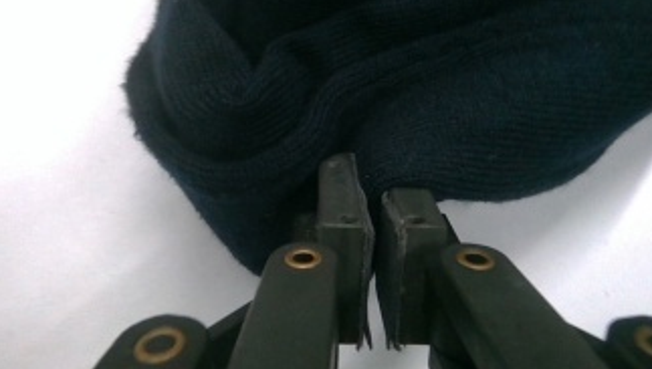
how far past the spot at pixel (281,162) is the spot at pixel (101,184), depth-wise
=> 2.5 inches
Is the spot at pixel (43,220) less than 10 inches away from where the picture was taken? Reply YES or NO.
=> YES
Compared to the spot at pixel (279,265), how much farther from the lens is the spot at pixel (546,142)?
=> 1.1 inches
